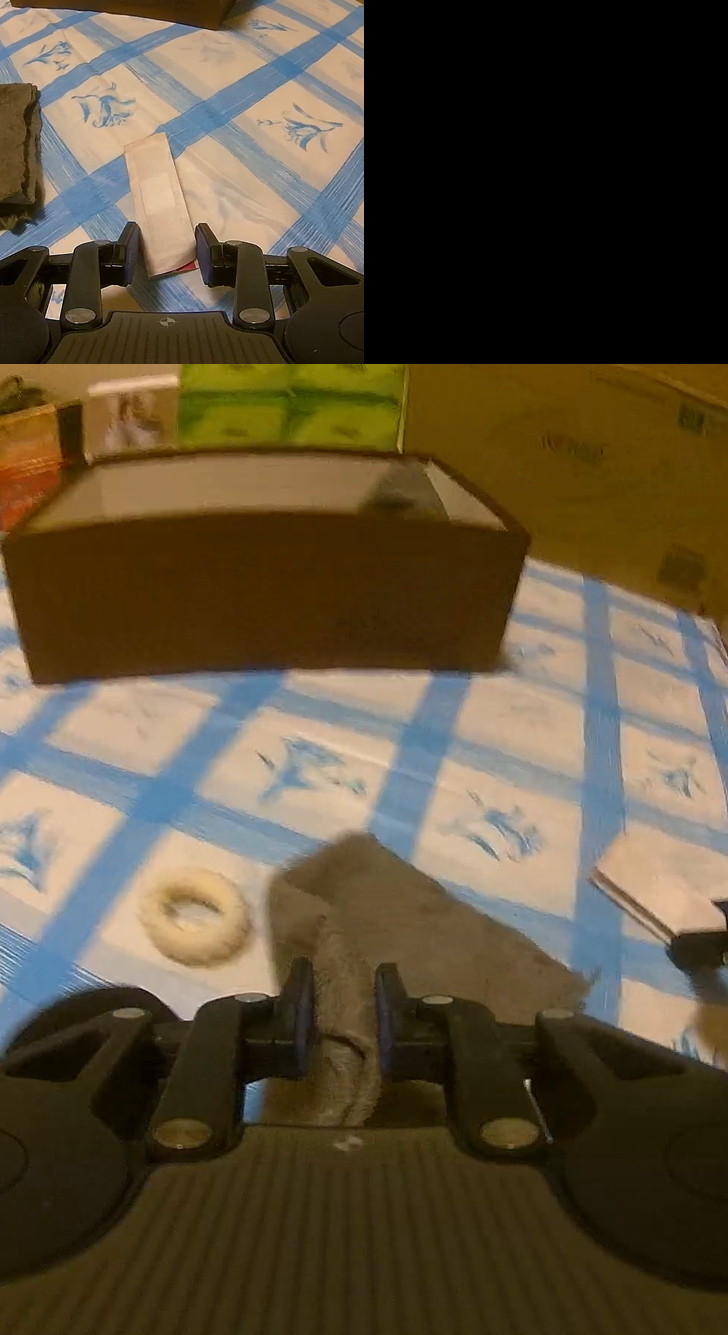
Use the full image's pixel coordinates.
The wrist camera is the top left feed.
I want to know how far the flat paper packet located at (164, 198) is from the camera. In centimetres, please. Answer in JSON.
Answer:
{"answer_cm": 15.7}
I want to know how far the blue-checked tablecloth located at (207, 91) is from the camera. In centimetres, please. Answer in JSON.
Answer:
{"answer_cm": 24.4}
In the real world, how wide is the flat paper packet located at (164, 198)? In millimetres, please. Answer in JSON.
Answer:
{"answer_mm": 27}
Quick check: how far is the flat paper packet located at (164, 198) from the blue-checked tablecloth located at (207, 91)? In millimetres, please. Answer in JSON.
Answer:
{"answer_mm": 122}
